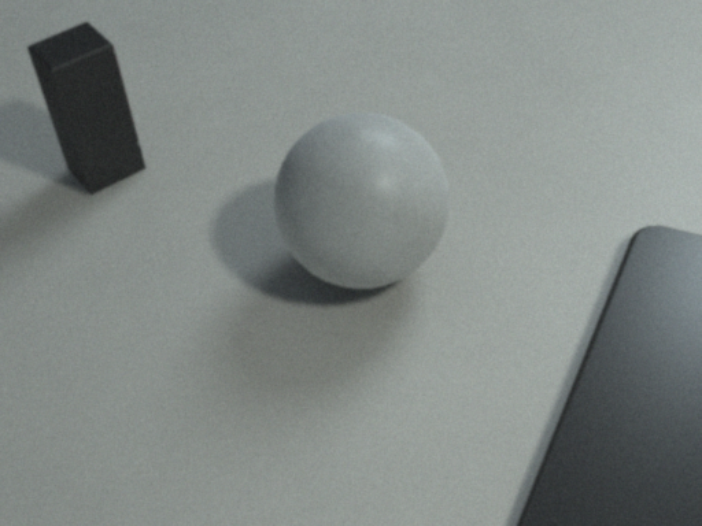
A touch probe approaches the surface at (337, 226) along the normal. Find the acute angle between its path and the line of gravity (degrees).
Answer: 63
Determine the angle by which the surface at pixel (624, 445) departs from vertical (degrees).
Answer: 90
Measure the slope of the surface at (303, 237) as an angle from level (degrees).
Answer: 79
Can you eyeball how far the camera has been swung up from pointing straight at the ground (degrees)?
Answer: 44
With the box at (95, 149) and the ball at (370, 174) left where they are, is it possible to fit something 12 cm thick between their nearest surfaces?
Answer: no
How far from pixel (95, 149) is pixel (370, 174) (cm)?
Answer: 12
